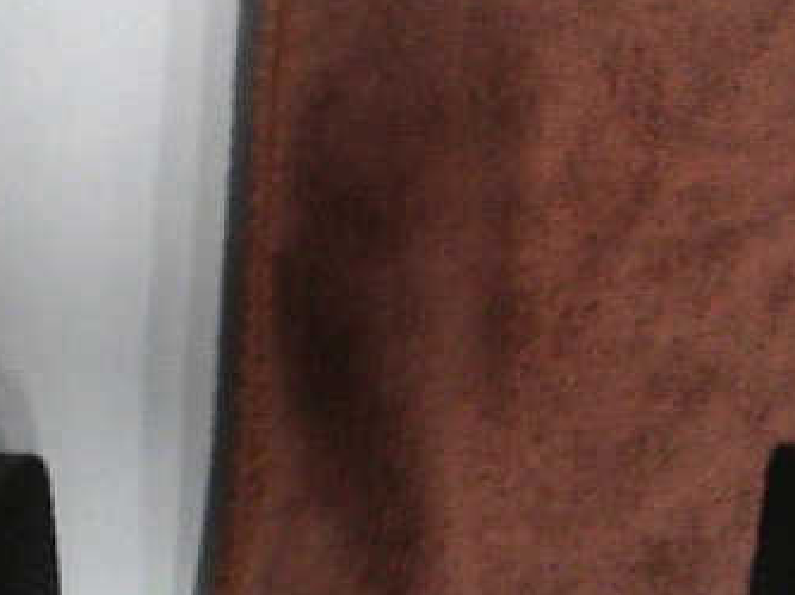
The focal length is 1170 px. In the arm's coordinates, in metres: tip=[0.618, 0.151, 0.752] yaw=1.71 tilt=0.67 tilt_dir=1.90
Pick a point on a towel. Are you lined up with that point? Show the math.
Towel: at (672, 182)
Going straight down, the gripper lands at: (254, 442)
Offset right in the picture ≈ 0.081 m
Offset up in the picture ≈ 0.022 m
Picture right, in the arm's axes = (cos(yaw), sin(yaw)) = (cos(1.71), sin(1.71)) = (-0.139, 0.990)
Picture up, in the arm's axes = (-sin(yaw), cos(yaw)) = (-0.990, -0.139)
Move = offset right · picture right + offset up · picture up = 0.081 · (-0.139, 0.990) + 0.022 · (-0.990, -0.139) = (-0.033, 0.077) m
Target = tip + move = (0.618, 0.151) + (-0.033, 0.077) = (0.585, 0.228) m
Length of the move = √((-0.033)² + 0.077²) = 0.084 m
Lined up (within 0.02 m)? 0.084 ≥ 0.02, so no
